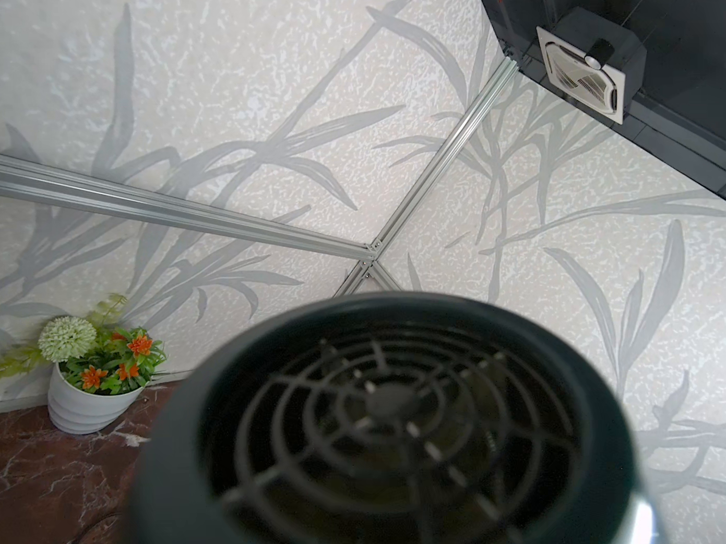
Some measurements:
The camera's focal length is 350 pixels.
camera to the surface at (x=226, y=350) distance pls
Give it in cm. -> 8 centimetres
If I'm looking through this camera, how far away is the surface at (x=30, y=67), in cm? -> 40 centimetres
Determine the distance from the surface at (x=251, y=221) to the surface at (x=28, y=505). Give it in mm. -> 477 millimetres
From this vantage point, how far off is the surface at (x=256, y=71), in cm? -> 52 centimetres
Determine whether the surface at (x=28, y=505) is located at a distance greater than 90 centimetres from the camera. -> no
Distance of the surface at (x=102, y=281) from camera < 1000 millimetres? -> yes
